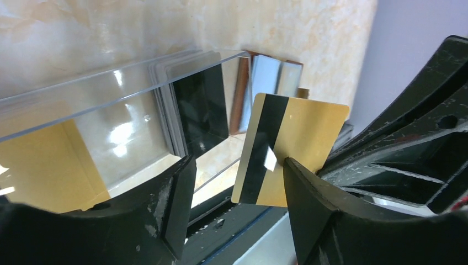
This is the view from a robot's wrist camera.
Align with the yellow-gold credit card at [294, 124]: left or right? Use a full sentence. Answer: From the hand's current position, the yellow-gold credit card is to the right.
How far forward until the jaws are level with the yellow-gold credit card? Give it in centimetres. Use a full sentence. Answer: Looking down the gripper's axis, the fingertips are behind the yellow-gold credit card by 1.0 centimetres.
